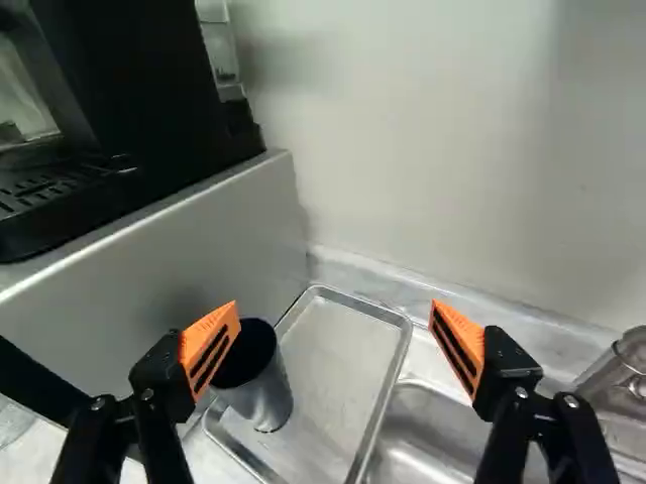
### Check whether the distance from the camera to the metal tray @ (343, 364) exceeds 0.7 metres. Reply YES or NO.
NO.

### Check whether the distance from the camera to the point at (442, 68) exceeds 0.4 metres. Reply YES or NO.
NO.

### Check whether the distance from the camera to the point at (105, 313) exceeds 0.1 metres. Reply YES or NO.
YES.

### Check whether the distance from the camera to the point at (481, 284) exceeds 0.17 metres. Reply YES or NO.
YES.

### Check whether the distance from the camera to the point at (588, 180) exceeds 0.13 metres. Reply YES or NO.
YES.

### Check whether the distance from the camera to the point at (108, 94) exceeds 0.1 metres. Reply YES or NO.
YES.

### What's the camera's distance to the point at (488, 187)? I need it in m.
0.331

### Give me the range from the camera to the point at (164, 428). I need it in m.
0.091

